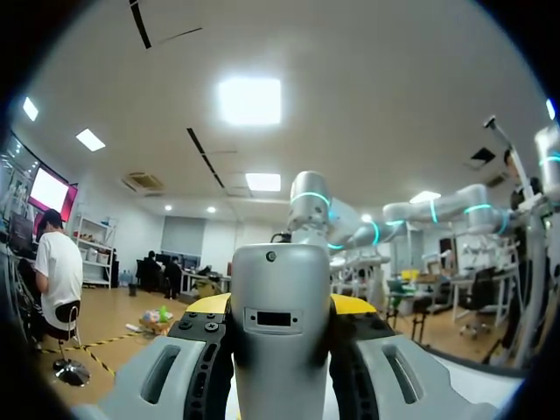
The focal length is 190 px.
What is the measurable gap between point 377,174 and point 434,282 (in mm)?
2665

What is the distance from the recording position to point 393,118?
5.409 feet

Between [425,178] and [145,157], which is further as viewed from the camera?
[425,178]

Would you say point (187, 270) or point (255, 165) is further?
point (187, 270)

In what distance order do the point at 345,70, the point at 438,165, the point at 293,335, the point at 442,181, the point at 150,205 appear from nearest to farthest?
the point at 293,335 < the point at 345,70 < the point at 438,165 < the point at 442,181 < the point at 150,205

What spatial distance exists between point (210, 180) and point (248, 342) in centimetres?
364.7

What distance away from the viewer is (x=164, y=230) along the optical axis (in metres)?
4.927

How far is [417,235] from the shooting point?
410.9 cm

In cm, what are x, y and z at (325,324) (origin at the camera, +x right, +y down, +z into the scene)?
(1.9, 5.1, 7.5)

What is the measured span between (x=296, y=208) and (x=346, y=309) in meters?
0.345

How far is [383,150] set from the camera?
7.348ft

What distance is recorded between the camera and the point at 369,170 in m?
2.768

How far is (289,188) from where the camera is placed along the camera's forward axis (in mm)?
3628

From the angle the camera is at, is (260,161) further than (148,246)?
No

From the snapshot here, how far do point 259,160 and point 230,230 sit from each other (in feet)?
9.453

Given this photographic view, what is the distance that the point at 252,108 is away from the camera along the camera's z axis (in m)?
1.687

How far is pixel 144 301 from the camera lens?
275.5 centimetres

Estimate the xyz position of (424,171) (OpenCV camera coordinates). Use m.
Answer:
(2.419, -0.786, 2.463)

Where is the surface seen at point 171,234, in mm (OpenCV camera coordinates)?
(-3481, 537, 4914)

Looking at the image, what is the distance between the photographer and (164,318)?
1779 mm

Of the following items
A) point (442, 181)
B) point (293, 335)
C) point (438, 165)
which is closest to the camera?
point (293, 335)

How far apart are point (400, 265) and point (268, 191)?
12.545 ft

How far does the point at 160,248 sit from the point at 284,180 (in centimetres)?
460.5
